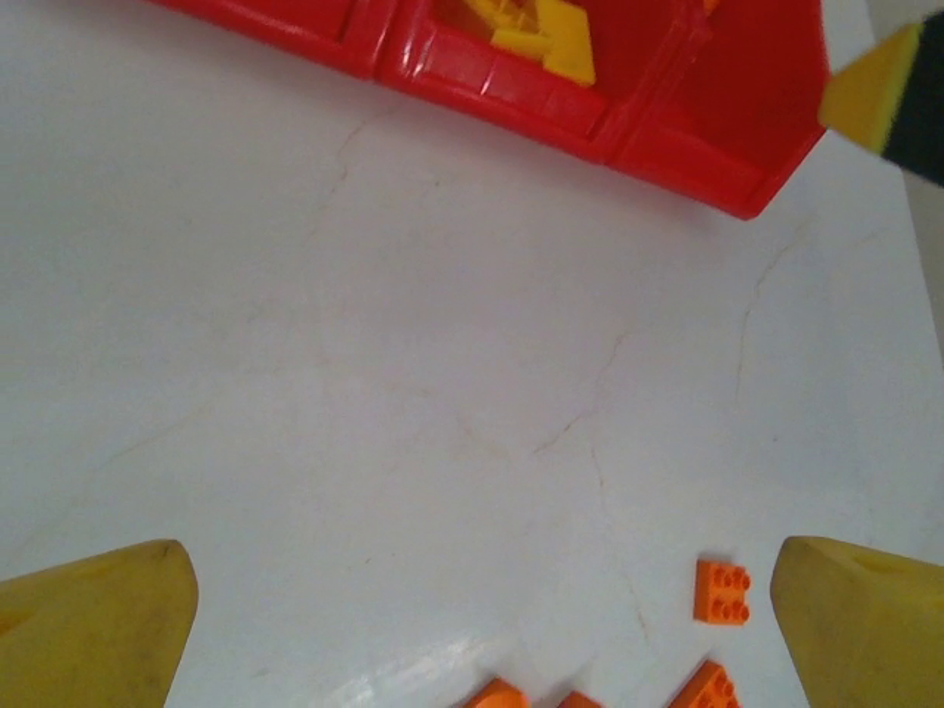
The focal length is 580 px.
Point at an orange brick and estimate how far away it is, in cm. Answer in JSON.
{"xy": [723, 583], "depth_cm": 31.3}
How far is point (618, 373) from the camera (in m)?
0.307
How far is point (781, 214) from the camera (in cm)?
41.5
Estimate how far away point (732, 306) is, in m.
0.368
